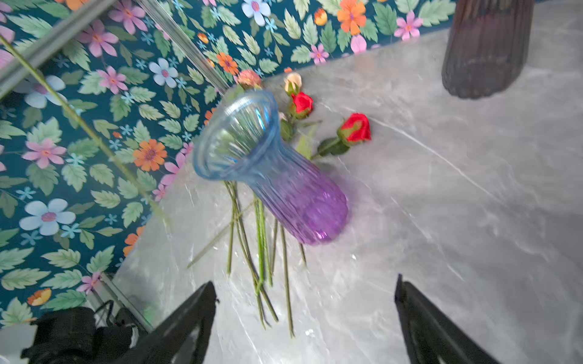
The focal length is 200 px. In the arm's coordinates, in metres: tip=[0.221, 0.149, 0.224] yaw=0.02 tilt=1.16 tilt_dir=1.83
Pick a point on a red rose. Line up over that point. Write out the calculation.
Red rose: pixel (354, 127)
Spot straight below the gripper: (388, 317)
Offset right in the picture ≈ 0.016 m (measured parallel to the ground, though from here the point appears left of the landing spot)
Offset up in the picture ≈ 0.262 m
Picture right, in the arm's axes = (cos(yaw), sin(yaw)) = (cos(0.02), sin(0.02)) = (1.000, 0.020)
Picture up, in the arm's axes = (-sin(yaw), cos(yaw)) = (-0.020, 1.000)
Move = offset right · picture right + offset up · picture up = 0.016 · (1.000, 0.020) + 0.262 · (-0.020, 1.000) = (0.011, 0.262) m
Goal = tip + move = (0.221, 0.149) + (0.011, 0.262) = (0.232, 0.411) m
Distance to move = √(0.011² + 0.262²) = 0.262 m
Lined up already (within 0.02 m)? 0.262 ≥ 0.02, so no
